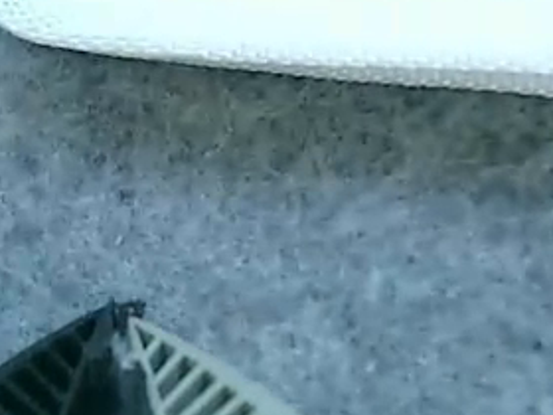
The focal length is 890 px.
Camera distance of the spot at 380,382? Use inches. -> 5.3 in
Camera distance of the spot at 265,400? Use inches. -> 4.3 in
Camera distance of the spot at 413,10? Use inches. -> 4.8 in
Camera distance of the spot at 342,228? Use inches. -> 5.4 in
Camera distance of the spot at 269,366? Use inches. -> 5.3 in
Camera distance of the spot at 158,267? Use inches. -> 5.4 in
